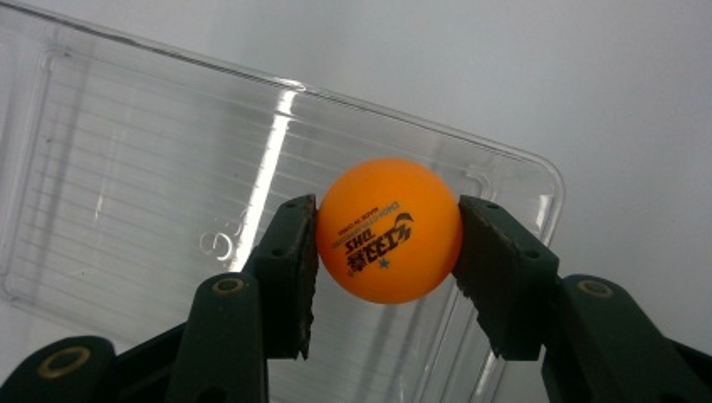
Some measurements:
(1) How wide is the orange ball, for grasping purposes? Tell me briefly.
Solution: The real width of the orange ball is roughly 3.4 cm.
